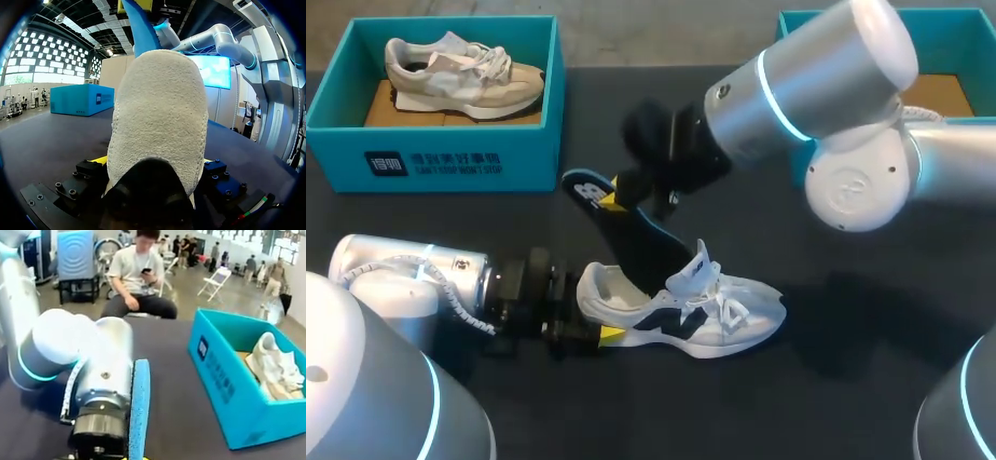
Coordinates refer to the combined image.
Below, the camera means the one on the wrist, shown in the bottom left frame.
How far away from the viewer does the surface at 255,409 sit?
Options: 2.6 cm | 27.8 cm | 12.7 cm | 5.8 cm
27.8 cm
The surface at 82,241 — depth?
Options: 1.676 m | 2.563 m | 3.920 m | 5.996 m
2.563 m
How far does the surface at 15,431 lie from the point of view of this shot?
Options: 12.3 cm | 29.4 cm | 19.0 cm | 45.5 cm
29.4 cm
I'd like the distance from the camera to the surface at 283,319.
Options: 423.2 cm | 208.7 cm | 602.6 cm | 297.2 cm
423.2 cm
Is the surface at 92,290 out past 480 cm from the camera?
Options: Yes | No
No
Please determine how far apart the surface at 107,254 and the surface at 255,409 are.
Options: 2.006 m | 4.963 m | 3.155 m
3.155 m
